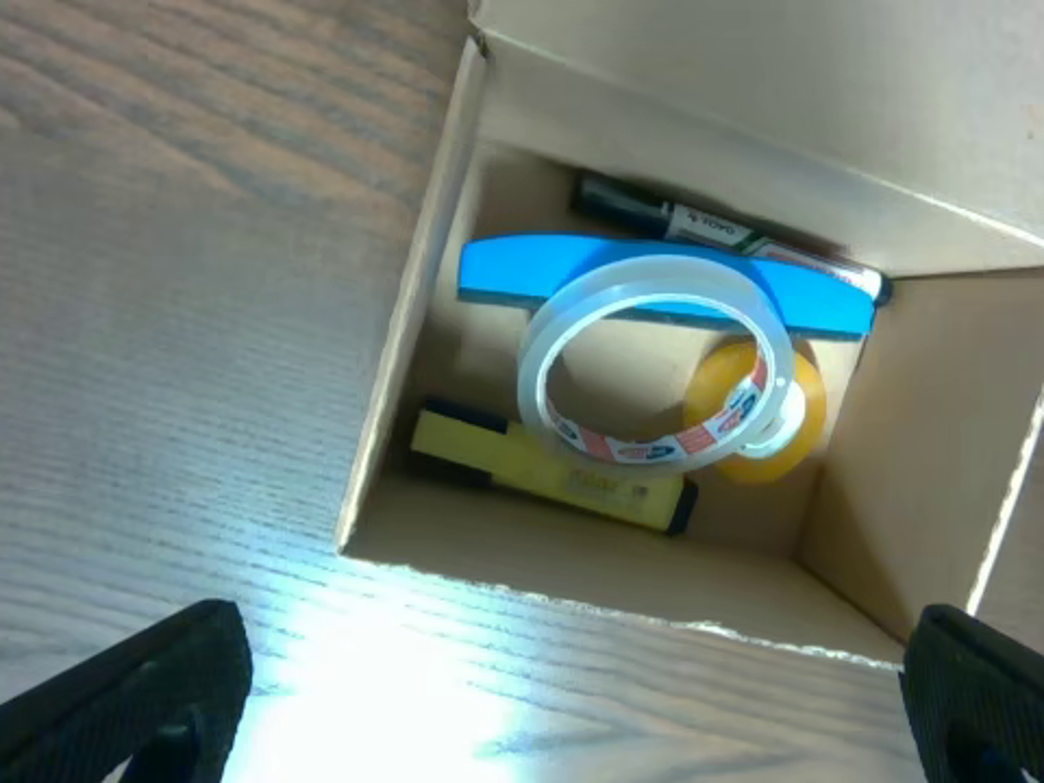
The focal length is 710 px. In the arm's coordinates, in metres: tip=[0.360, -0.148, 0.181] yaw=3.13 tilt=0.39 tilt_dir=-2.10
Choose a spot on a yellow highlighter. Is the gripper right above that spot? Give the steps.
Yellow highlighter: at (475, 446)
Going straight down, the gripper lands at: (475, 429)
Error right in the picture ≈ 0.000 m
Error up in the picture ≈ -0.007 m
Picture right, in the arm's axes = (cos(yaw), sin(yaw)) = (cos(3.13), sin(3.13)) = (-1.000, 0.012)
Picture up, in the arm's axes = (-sin(yaw), cos(yaw)) = (-0.012, -1.000)
Move = error right × picture right + error up × picture up = 0.000 × (-1.000, 0.012) + (-0.007) × (-0.012, -1.000) = (0.000, 0.007) m
Target = tip + move = (0.360, -0.148) + (0.000, 0.007) = (0.360, -0.141) m
Distance to move = √(0.000² + 0.007²) = 0.007 m
Lined up (within 0.02 m)? 0.007 < 0.02, so yes
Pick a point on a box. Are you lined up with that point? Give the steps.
Box: at (992, 140)
Going straight down, the gripper lands at: (475, 429)
Error right in the picture ≈ 0.140 m
Error up in the picture ≈ 0.094 m
Picture right, in the arm's axes = (cos(yaw), sin(yaw)) = (cos(3.13), sin(3.13)) = (-1.000, 0.012)
Picture up, in the arm's axes = (-sin(yaw), cos(yaw)) = (-0.012, -1.000)
Move = error right × picture right + error up × picture up = 0.140 × (-1.000, 0.012) + 0.094 × (-0.012, -1.000) = (-0.141, -0.092) m
Target = tip + move = (0.360, -0.148) + (-0.141, -0.092) = (0.219, -0.240) m
Distance to move = √((-0.141)² + (-0.092)²) = 0.168 m
Lined up (within 0.02 m)? 0.168 ≥ 0.02, so no
